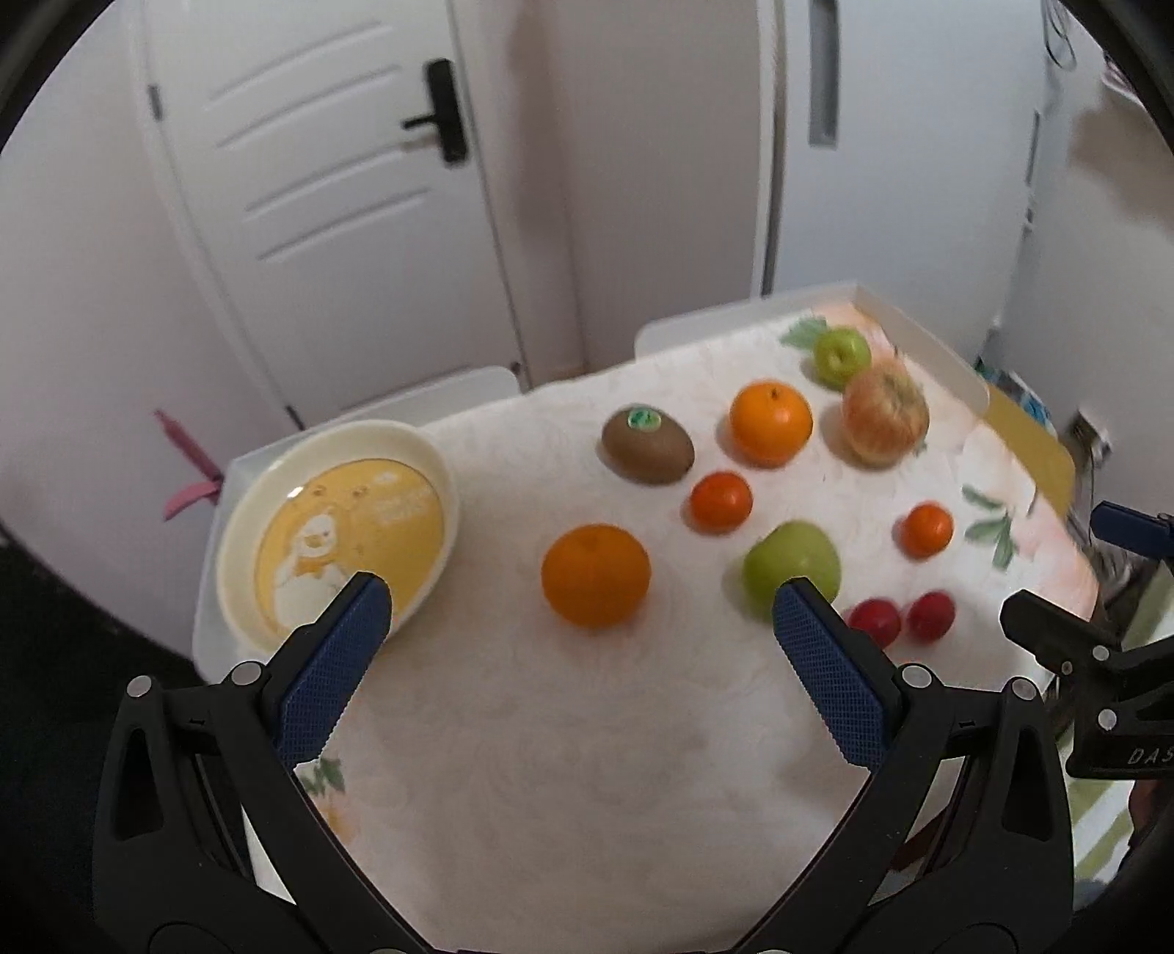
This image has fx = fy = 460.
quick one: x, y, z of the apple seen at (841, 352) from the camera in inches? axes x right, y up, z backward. 8.2, 3.1, -12.6
